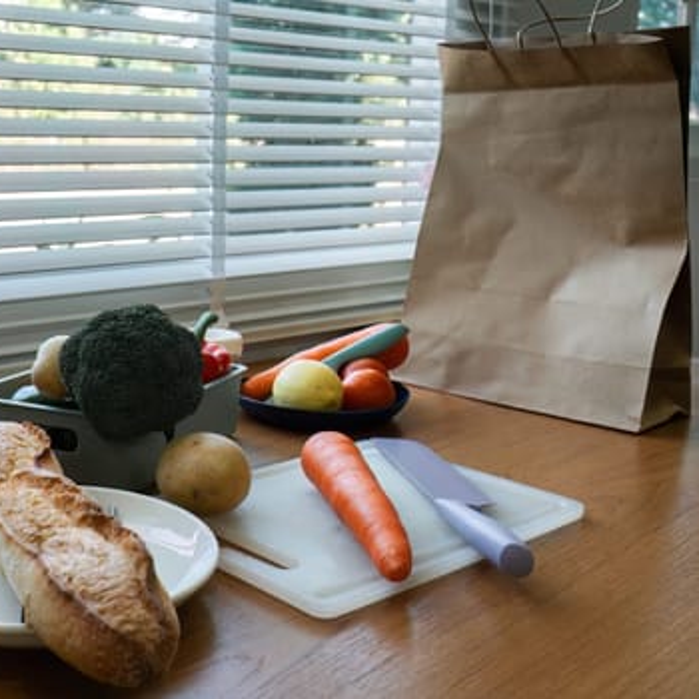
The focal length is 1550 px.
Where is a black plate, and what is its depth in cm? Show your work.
Location: (324, 416)
Opposite edges: (248, 414), (402, 408)
Size in pixels = √((402 − 248)² + (414 − 408)²) = 154 px
Physical size ≈ 15.0 cm
Distance = focal length × physical size / size in pixels = 1550 × 15.0 / 154 = 151.0 cm
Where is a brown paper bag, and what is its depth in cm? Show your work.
Location: (556, 234)
Opposite edges: (556, 414), (564, 38)
Size in pixels = √((564 − 556)² + (414 − 38)²) = 376 px
Physical size ≈ 38.2 cm
Distance = focal length × physical size / size in pixels = 1550 × 38.2 / 376 = 157.5 cm
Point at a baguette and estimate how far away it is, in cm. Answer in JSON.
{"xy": [70, 562], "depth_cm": 98.6}
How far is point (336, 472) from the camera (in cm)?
126.2
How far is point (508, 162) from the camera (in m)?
1.617
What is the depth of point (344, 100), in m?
2.010
